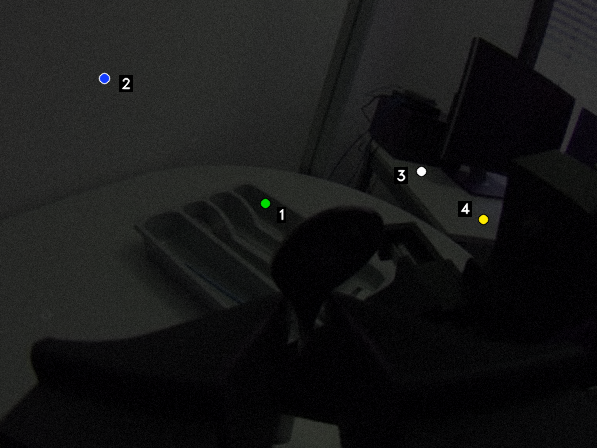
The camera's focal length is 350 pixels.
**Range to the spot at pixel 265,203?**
717 mm

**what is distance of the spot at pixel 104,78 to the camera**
570 mm

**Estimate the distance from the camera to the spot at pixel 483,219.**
1058 mm

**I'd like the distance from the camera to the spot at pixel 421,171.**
1290 mm

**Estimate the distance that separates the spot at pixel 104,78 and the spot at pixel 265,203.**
421 mm

